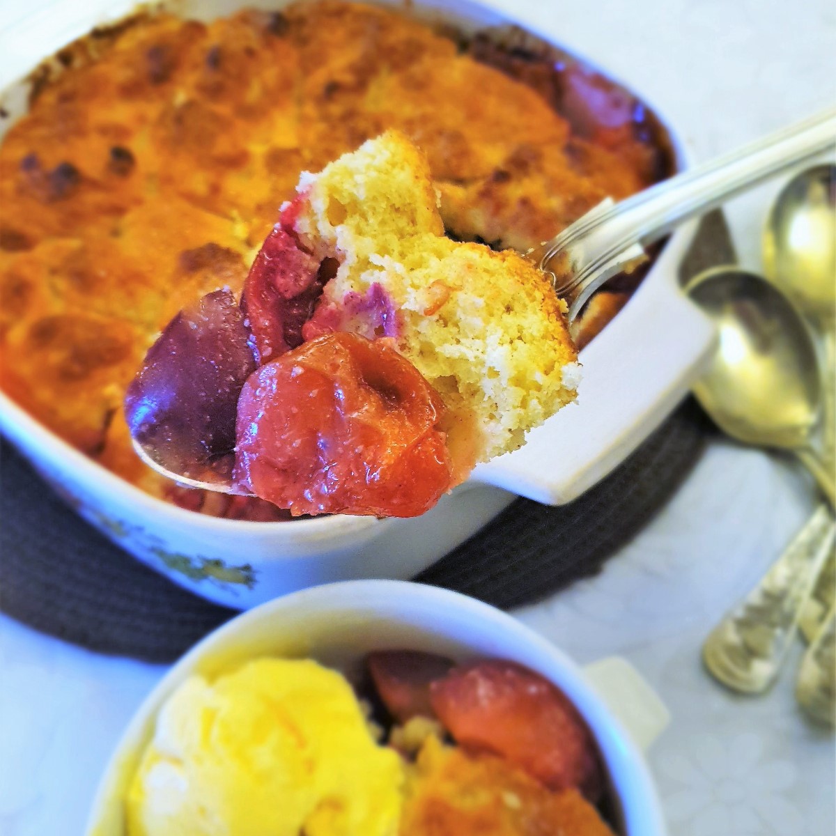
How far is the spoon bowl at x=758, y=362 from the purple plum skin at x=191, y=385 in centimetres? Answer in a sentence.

The segment joining the spoon bowl at x=758, y=362 and the purple plum skin at x=191, y=385 has a length of 21 cm.

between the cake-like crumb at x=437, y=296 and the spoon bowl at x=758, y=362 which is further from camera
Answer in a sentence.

Between the cake-like crumb at x=437, y=296 and the spoon bowl at x=758, y=362, the greater distance from the camera belongs to the spoon bowl.

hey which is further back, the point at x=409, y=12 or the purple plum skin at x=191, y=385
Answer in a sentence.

Of the pair the point at x=409, y=12 and the purple plum skin at x=191, y=385, the one farther out is the point at x=409, y=12.

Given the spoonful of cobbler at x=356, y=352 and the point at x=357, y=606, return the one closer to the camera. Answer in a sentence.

When the spoonful of cobbler at x=356, y=352 and the point at x=357, y=606 are compared by distance to the camera, the closer is the spoonful of cobbler at x=356, y=352.

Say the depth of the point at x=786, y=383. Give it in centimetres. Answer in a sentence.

Relative to the camera, the point at x=786, y=383 sits at a depth of 38 cm.

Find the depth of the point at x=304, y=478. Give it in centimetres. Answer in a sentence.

The range from the camera to the point at x=304, y=478 is 22 cm.

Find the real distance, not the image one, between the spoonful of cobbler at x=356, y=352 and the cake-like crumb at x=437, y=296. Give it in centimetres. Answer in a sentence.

Going straight from the spoonful of cobbler at x=356, y=352 to the cake-like crumb at x=437, y=296 covers 2 cm.

